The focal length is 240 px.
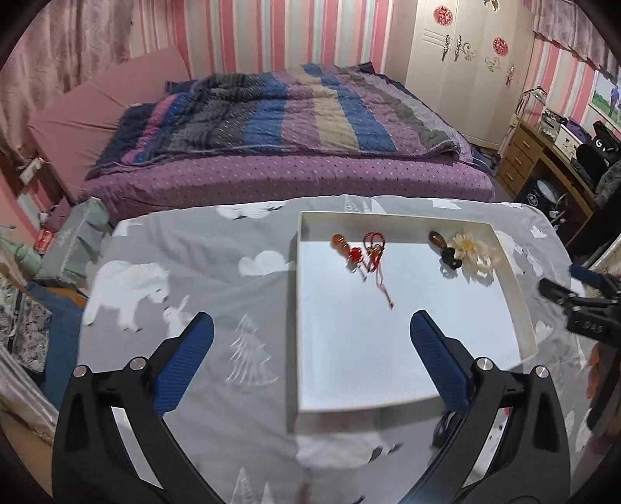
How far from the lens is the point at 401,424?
18.9cm

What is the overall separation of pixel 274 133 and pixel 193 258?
2.680 ft

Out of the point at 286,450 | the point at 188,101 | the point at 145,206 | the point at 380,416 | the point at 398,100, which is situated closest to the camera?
the point at 286,450

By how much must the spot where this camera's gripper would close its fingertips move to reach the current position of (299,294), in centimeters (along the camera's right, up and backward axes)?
(-1.1, -1.5, -12.0)

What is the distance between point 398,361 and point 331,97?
1.49m

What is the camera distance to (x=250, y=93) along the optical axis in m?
1.23

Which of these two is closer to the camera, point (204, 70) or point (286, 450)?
point (286, 450)

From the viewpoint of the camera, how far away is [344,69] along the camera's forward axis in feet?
6.31

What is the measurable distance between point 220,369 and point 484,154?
10.664 ft

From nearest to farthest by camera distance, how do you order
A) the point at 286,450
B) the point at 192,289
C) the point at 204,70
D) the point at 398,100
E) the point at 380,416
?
the point at 286,450 → the point at 380,416 → the point at 192,289 → the point at 398,100 → the point at 204,70

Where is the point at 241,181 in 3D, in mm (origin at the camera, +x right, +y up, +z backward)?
(-266, 256, -885)

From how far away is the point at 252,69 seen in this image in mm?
2011

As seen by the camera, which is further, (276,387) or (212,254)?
(212,254)

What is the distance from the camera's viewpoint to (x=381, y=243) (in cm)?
31.7

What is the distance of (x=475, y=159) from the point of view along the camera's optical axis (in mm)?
966

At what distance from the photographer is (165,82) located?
1507 millimetres

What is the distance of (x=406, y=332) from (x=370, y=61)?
2831mm

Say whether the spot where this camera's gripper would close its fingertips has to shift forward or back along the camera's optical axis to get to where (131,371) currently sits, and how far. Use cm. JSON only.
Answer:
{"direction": "back", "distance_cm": 7.4}

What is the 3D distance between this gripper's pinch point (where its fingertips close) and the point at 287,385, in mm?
139

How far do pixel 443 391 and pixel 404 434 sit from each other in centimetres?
18.8

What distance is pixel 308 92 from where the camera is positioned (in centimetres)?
128.4

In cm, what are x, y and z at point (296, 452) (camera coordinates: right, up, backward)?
(-1.3, -20.2, -17.1)

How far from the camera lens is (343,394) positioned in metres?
0.21

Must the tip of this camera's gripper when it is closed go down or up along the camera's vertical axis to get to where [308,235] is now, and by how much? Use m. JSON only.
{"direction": "up", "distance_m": 0.051}

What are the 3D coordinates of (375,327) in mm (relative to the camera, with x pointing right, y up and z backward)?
(76, -92, -258)

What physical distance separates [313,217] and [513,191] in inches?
97.15

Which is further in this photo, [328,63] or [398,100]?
[328,63]
